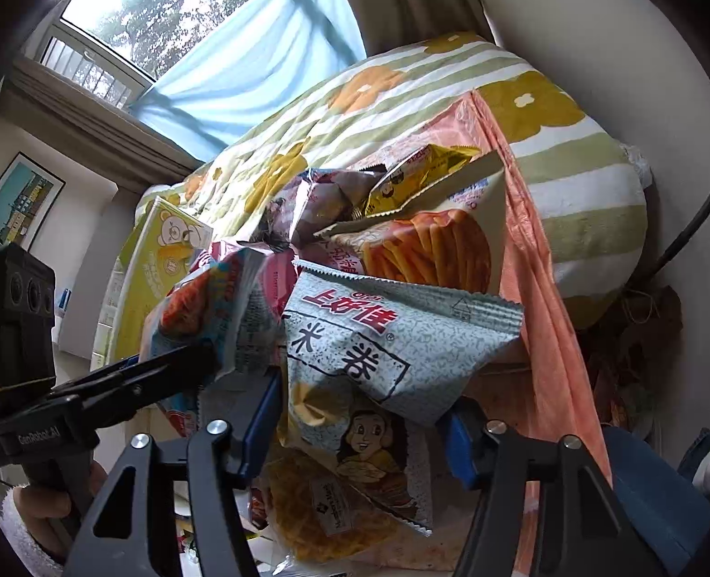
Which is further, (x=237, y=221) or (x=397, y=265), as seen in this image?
(x=237, y=221)

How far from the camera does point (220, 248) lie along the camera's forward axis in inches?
9.66

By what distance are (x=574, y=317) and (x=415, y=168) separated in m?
0.410

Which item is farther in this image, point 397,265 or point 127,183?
point 127,183

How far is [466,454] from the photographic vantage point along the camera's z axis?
65mm

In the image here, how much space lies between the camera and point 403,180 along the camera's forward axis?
0.203 m

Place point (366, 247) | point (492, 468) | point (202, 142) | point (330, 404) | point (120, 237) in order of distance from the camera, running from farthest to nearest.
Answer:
point (202, 142), point (120, 237), point (366, 247), point (330, 404), point (492, 468)

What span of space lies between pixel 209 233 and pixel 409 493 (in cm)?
45.1

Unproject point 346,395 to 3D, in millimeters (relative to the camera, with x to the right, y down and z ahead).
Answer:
(-3, 38, 93)

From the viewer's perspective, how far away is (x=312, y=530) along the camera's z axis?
0.117 m

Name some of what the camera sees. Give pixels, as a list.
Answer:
- window [99,51]

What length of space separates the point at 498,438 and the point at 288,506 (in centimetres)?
13.6

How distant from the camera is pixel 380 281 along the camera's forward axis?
0.350 feet

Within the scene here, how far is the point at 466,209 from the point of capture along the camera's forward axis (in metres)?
0.118

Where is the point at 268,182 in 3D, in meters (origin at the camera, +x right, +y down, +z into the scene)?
(-0.260, -0.323, 0.777)

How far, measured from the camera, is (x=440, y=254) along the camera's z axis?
12.2 cm

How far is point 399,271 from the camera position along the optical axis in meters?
0.129

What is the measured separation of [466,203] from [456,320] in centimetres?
6.1
